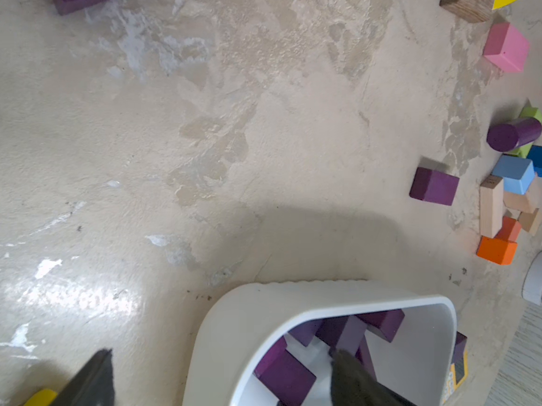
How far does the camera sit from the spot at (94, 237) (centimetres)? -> 15.7 centimetres.
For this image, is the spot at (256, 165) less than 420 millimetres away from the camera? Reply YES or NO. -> YES.
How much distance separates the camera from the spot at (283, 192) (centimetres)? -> 23.1 centimetres.
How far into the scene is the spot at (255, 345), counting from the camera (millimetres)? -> 172 millimetres.
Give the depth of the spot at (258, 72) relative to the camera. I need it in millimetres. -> 192 millimetres.
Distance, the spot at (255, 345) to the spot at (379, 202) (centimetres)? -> 18.9 centimetres.
